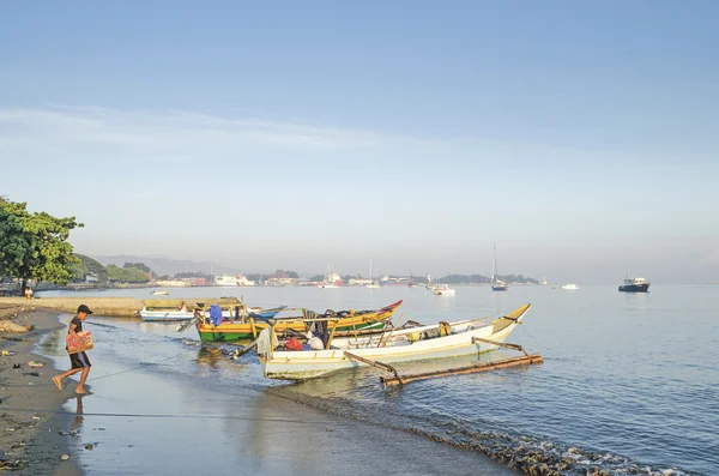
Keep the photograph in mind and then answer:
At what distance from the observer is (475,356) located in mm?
25812

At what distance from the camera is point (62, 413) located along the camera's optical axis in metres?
11.0

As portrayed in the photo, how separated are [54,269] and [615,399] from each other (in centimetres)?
4640

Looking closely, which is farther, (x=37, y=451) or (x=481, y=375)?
(x=481, y=375)

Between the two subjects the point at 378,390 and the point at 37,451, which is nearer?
the point at 37,451

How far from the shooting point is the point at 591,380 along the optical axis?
21.0 meters

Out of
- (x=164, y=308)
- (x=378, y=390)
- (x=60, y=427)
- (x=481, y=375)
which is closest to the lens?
(x=60, y=427)

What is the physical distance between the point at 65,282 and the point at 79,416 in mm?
44268

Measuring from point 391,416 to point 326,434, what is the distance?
3.07 m

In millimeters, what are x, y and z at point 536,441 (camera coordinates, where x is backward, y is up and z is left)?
(-12195, -4564, -3960)

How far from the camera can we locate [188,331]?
128 feet

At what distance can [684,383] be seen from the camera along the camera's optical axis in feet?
68.2

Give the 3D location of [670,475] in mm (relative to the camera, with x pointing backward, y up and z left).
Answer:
(-10453, -4557, -5972)

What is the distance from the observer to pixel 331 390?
17.3 m

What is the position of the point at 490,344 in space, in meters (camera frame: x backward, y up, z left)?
(-27.14, -5.32, -6.54)

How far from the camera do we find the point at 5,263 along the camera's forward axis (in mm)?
45375

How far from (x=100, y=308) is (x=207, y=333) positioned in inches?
1033

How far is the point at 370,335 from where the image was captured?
27.0 meters

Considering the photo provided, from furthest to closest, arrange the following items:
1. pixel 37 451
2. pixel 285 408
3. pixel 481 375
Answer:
pixel 481 375 → pixel 285 408 → pixel 37 451

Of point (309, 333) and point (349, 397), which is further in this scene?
point (309, 333)

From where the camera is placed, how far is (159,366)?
21.0 meters

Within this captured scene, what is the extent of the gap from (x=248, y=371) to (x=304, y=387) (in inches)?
181

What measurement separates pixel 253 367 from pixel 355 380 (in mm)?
5481
